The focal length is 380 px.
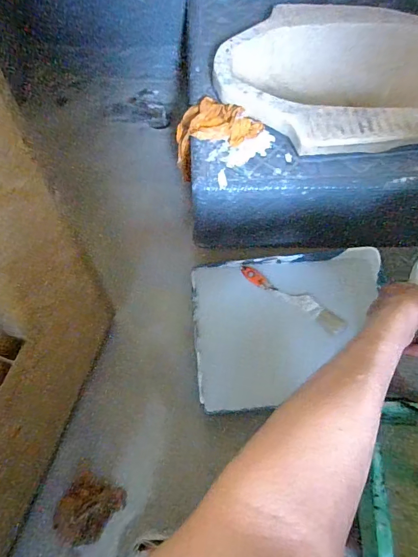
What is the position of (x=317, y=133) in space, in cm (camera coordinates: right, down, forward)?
(18.3, -24.6, 64.0)

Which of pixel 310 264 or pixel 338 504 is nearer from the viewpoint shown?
pixel 338 504

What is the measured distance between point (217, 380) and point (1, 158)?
508 mm

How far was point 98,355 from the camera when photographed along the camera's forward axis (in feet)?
2.233

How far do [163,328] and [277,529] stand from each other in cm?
57.4

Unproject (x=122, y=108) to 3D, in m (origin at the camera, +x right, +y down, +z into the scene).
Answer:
(-0.231, -0.458, 1.016)

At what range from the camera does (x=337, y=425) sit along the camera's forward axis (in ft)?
0.790

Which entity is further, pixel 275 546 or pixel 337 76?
pixel 337 76

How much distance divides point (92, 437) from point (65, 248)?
1.172 feet

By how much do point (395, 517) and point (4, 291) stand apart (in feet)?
2.137

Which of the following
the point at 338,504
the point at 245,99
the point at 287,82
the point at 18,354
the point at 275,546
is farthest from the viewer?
the point at 287,82

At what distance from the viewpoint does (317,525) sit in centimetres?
20.2

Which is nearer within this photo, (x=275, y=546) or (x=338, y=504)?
(x=275, y=546)

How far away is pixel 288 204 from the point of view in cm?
68.9

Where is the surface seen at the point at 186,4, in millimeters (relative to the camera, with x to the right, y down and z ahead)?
(-56, -673, 927)

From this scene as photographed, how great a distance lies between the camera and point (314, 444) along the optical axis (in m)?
0.224

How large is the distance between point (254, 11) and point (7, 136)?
2.916 ft

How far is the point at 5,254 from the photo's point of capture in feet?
1.141

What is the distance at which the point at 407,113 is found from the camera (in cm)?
66.4

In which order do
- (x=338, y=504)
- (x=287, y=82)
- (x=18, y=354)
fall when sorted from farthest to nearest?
1. (x=287, y=82)
2. (x=18, y=354)
3. (x=338, y=504)

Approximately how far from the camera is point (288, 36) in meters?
0.773

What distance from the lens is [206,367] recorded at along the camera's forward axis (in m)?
0.689

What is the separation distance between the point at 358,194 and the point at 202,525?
0.624 m
